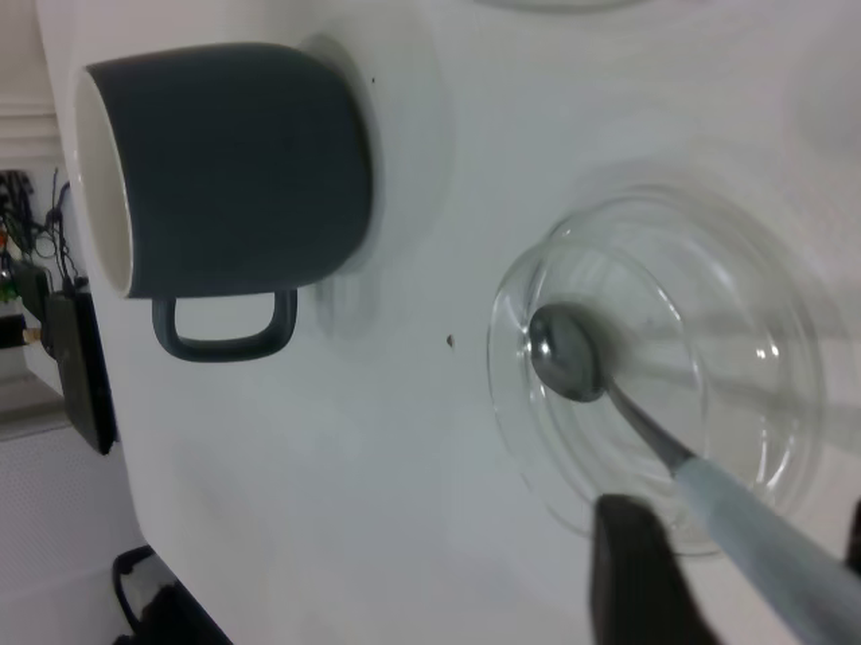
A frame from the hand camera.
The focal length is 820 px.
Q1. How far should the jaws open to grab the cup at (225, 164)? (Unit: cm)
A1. 11.1 centimetres

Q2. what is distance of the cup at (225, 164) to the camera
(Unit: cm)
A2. 26.7 centimetres

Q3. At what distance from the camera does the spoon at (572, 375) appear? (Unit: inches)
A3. 8.5 inches

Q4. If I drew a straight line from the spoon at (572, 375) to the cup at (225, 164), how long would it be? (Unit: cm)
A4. 13.3 centimetres

